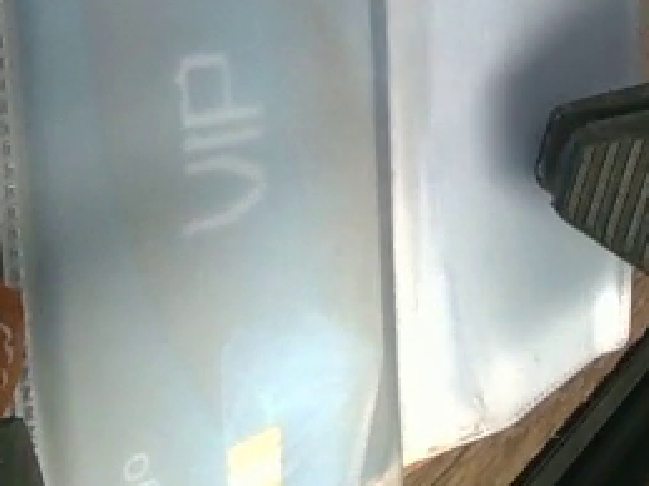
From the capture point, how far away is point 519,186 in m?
0.167

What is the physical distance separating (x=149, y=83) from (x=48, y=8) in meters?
0.014

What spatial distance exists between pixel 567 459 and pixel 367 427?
0.345 feet

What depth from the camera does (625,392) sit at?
0.827 ft

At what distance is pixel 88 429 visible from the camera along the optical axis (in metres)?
0.110

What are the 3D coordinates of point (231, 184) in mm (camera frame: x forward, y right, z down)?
(118, -11, -7)

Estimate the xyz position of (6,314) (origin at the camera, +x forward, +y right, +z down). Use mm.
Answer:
(97, -29, 6)

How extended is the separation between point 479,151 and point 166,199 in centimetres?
6.3

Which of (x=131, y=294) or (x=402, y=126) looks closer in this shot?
(x=131, y=294)

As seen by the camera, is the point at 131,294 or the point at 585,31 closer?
the point at 131,294

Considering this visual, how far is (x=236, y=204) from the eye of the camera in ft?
0.390

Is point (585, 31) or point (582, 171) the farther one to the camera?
point (585, 31)

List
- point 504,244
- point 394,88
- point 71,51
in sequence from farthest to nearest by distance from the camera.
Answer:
point 504,244, point 394,88, point 71,51

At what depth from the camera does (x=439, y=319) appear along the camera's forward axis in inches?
6.14

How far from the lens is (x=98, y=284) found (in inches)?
4.21

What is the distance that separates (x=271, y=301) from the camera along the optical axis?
0.126 meters

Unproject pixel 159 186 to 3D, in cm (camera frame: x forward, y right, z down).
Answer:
(11.0, -1.8, -0.6)

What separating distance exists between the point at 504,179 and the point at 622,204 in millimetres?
21

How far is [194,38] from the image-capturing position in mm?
110

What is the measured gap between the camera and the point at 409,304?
14.9cm

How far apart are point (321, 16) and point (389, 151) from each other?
24mm

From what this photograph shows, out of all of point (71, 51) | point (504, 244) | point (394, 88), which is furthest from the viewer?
point (504, 244)

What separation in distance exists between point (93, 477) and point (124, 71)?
0.043 meters
